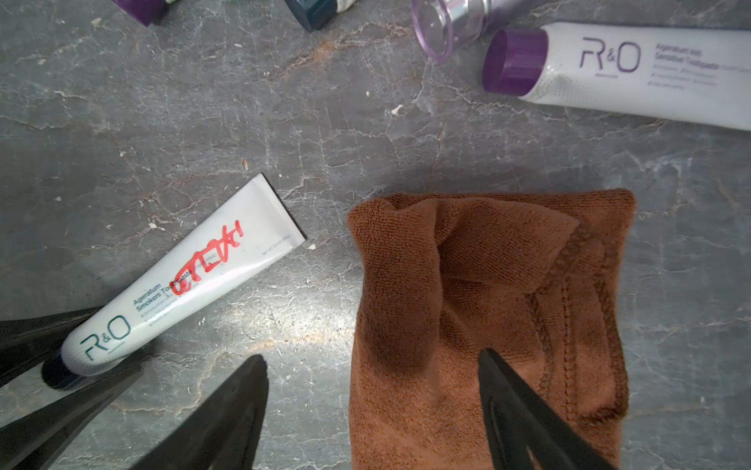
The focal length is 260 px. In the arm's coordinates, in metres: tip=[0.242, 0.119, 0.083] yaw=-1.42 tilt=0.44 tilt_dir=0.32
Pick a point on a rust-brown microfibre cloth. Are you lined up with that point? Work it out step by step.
Rust-brown microfibre cloth: pixel (494, 271)
Going straight down, the gripper lands at: (376, 346)
Offset right in the picture ~ 0.054 m
Offset up in the picture ~ 0.032 m
Picture right, in the arm's axes = (cos(yaw), sin(yaw)) = (cos(-1.42), sin(-1.42)) = (0.150, -0.989)
Picture up, in the arm's axes = (-sin(yaw), cos(yaw)) = (0.989, 0.150)
Move = offset right * picture right + offset up * picture up = 0.054 * (0.150, -0.989) + 0.032 * (0.989, 0.150) = (0.040, -0.049) m
Target = tip + move = (0.242, 0.119) + (0.040, -0.049) = (0.282, 0.070) m
Length of the move = sqrt(0.040**2 + (-0.049)**2) = 0.063 m
Lined up (within 0.02 m)? 0.063 >= 0.02, so no
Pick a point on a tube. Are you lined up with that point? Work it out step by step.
Tube: pixel (676, 74)
Going straight down, the gripper lands at: (376, 346)
Offset right in the picture ~ 0.144 m
Offset up in the picture ~ 0.122 m
Picture right, in the arm's axes = (cos(yaw), sin(yaw)) = (cos(-1.42), sin(-1.42)) = (0.150, -0.989)
Picture up, in the arm's axes = (-sin(yaw), cos(yaw)) = (0.989, 0.150)
Move = offset right * picture right + offset up * picture up = 0.144 * (0.150, -0.989) + 0.122 * (0.989, 0.150) = (0.142, -0.124) m
Target = tip + move = (0.242, 0.119) + (0.142, -0.124) = (0.384, -0.005) m
Length of the move = sqrt(0.142**2 + (-0.124)**2) = 0.189 m
Lined up (within 0.02 m)? 0.189 >= 0.02, so no
